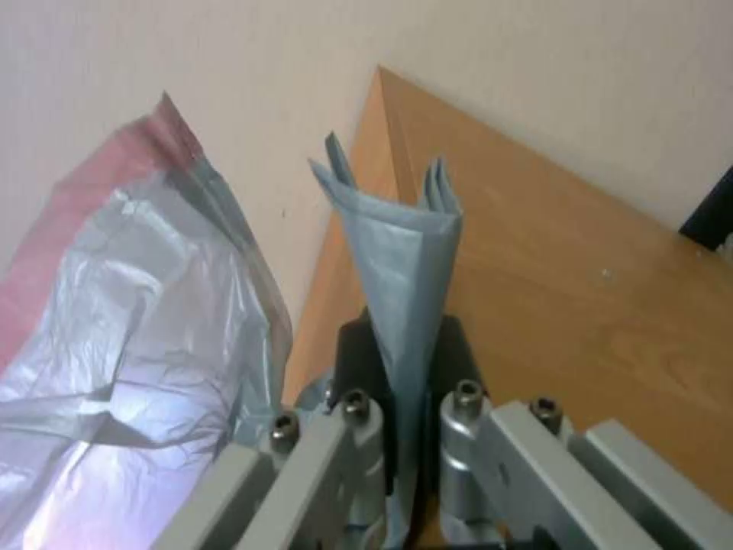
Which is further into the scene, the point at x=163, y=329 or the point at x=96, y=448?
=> the point at x=163, y=329
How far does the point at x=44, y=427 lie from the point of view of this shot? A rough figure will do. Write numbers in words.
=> twelve centimetres
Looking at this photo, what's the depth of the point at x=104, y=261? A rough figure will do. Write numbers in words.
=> fourteen centimetres
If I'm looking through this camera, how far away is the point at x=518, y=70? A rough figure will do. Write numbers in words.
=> thirty-six centimetres
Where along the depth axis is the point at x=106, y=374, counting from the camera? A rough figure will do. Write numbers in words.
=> thirteen centimetres
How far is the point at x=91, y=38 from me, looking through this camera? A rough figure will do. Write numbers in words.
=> thirty-one centimetres
